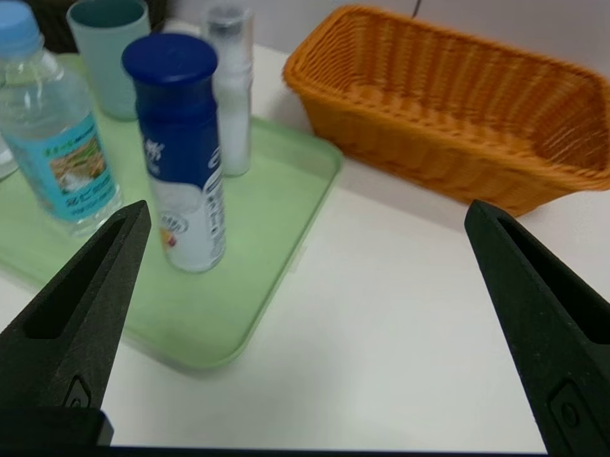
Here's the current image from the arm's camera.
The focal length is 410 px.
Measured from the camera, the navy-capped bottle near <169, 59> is 8.1 inches away.
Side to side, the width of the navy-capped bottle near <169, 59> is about 1.7 inches.
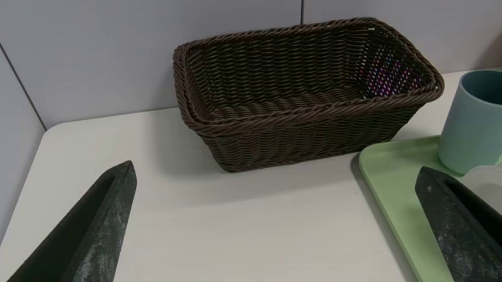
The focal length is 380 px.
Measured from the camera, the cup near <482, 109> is 14.9 inches away.
